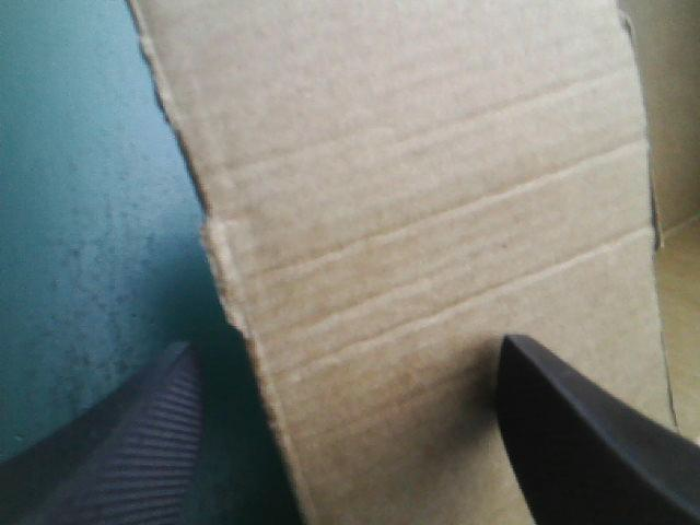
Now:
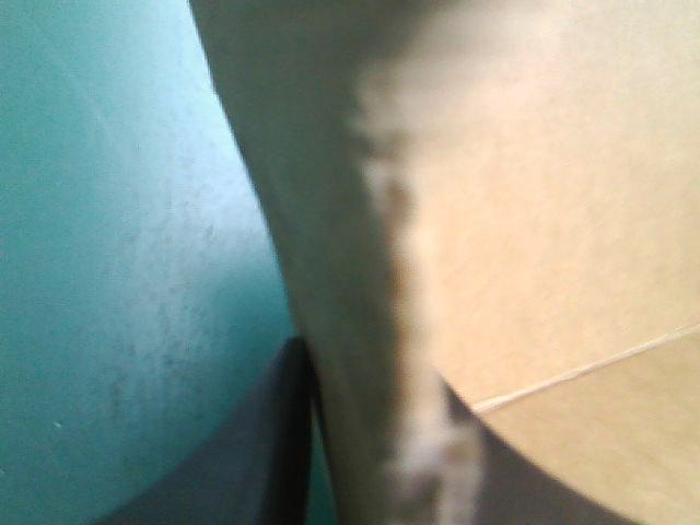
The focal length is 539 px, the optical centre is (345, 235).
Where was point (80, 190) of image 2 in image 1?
[21, 213]
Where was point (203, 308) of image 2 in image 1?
[152, 315]
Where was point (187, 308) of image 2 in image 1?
[136, 316]
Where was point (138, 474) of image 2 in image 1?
hidden
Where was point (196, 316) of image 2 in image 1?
[145, 323]
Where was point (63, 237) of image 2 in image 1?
[9, 259]
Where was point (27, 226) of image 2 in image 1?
out of view
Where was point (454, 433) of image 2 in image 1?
moved
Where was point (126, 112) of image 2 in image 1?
[61, 137]
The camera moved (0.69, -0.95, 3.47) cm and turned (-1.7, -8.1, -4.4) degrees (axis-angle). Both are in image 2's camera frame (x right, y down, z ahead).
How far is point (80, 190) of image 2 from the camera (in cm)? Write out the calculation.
In image 1: (21, 213)
Lens distortion: small
Without the rotation = (21, 213) rotated by (1.7, 8.1, 4.4) degrees = (120, 179)
Parallax in x = 120 - 80 = 40 px
Pixels from centre = 120 - 345 = -225 px
Depth = (focal length * move right - pixels from centre * move ahead) / parallax = (539 * 0.69 - (-225) * 3.47) / 40 = (371.91 - (-780.75)) / 40 = 1152.66 / 40 = 28.8 cm
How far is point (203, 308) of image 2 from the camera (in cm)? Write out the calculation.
In image 1: (152, 315)
Lens distortion: small
Without the rotation = (152, 315) rotated by (1.7, 8.1, 4.4) degrees = (230, 284)
Parallax in x = 230 - 203 = 27 px
Pixels from centre = 230 - 345 = -115 px
Depth = (focal length * move right - pixels from centre * move ahead) / parallax = (539 * 0.69 - (-115) * 3.47) / 27 = (371.91 - (-399.05)) / 27 = 770.96 / 27 = 28.6 cm
